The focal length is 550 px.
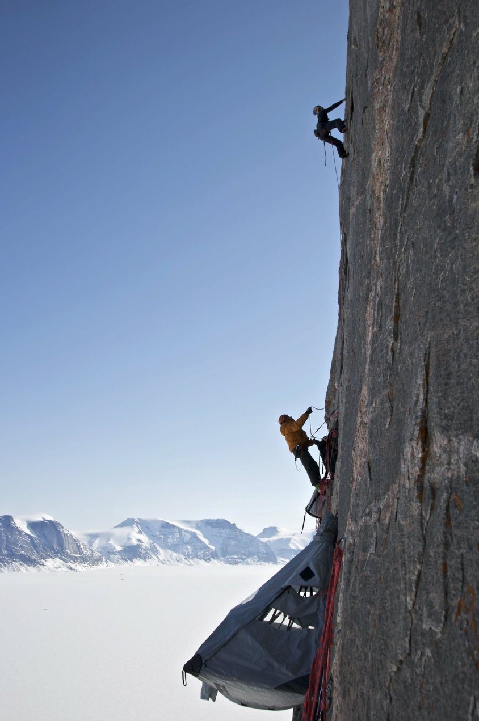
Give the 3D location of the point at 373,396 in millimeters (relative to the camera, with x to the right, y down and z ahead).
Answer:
(1152, 314, 4743)

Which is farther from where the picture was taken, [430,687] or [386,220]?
[386,220]

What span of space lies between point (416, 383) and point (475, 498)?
3.41 feet

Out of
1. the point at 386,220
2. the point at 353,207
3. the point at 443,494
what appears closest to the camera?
the point at 443,494

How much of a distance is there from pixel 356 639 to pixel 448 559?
5.33 feet

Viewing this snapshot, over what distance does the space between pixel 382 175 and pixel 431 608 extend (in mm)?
3611

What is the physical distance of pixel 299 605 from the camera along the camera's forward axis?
710cm

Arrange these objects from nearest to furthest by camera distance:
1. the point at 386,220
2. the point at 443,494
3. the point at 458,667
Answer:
1. the point at 458,667
2. the point at 443,494
3. the point at 386,220

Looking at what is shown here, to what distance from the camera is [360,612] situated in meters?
4.09

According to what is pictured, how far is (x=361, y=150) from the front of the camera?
6274 millimetres

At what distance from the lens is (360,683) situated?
3.83 meters

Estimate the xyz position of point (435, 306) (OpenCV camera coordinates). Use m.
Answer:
(1.21, -0.33, 3.41)

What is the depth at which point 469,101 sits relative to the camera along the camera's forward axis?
310 centimetres

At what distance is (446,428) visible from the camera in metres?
3.08

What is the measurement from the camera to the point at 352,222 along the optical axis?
259 inches

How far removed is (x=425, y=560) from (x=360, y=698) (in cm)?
139

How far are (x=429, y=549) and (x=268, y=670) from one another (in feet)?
15.3

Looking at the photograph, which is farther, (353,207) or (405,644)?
(353,207)

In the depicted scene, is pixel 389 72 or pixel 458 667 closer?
pixel 458 667

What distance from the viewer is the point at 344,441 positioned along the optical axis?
6.03 m

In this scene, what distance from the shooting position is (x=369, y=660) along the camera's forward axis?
371 cm

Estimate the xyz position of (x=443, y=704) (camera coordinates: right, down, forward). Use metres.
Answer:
(0.98, 1.65, 2.62)

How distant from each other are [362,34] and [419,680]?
636 centimetres
